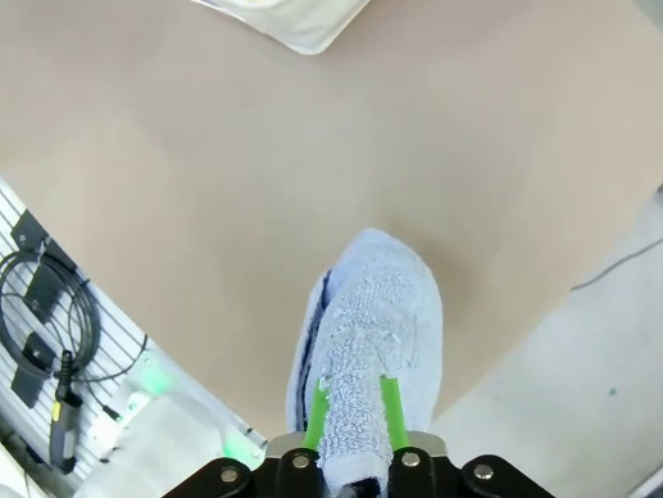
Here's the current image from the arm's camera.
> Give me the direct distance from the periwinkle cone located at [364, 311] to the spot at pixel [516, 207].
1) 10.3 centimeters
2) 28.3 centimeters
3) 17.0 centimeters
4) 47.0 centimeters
2
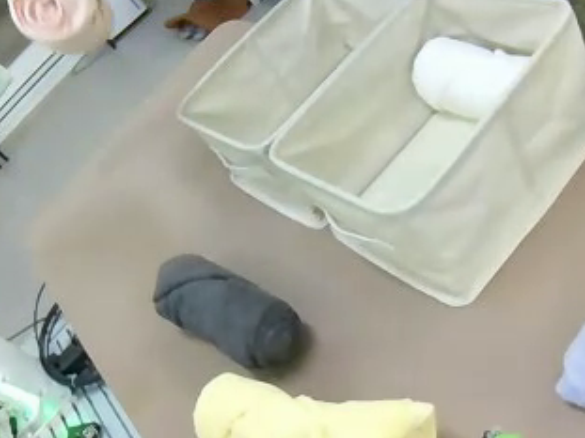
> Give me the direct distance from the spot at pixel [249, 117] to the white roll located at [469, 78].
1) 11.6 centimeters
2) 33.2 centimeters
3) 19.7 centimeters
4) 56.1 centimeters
2
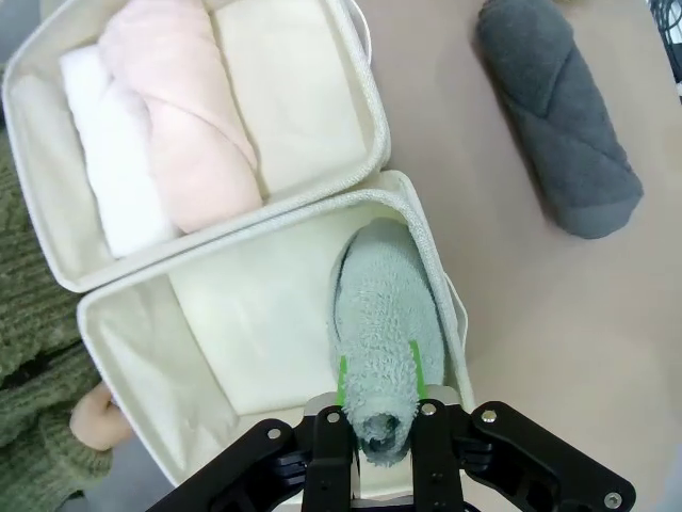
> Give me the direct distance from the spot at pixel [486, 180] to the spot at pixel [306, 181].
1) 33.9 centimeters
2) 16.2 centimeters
2
